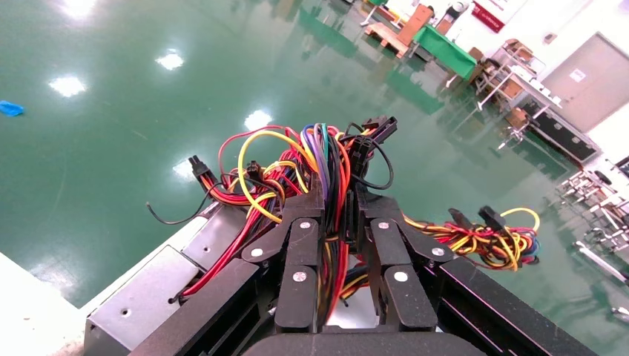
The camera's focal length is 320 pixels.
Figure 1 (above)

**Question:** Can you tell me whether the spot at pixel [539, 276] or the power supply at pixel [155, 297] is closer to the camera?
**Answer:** the power supply at pixel [155, 297]

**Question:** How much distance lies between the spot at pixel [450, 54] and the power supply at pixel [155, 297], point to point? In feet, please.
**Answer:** 21.3 ft

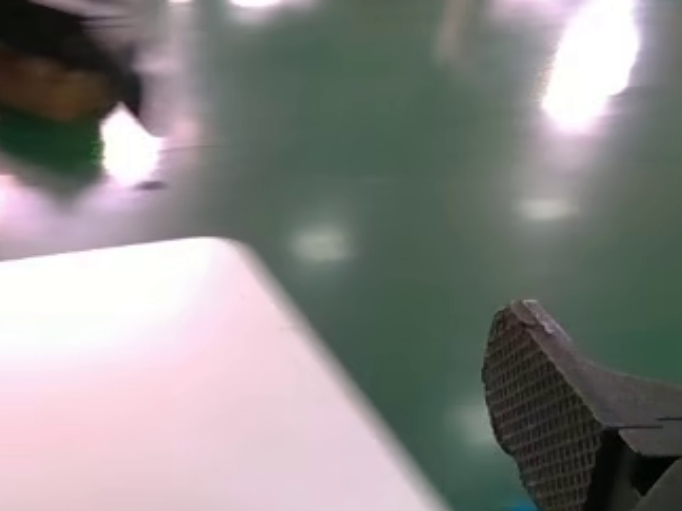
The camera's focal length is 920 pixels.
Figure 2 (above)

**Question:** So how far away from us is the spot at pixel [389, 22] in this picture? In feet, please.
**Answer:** 13.0 ft

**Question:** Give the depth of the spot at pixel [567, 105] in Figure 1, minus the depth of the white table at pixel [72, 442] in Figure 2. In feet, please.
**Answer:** 19.9 ft

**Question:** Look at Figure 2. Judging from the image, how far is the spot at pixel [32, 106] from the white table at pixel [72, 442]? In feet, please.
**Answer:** 7.3 ft

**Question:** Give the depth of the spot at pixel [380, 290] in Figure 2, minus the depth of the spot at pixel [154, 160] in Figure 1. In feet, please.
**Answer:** 2.3 ft

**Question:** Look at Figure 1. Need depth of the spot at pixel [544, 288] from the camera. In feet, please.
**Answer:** 8.6 ft

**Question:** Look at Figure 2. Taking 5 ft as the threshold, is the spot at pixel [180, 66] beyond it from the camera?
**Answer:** yes

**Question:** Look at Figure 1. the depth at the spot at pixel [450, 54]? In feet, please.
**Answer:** 18.8 ft

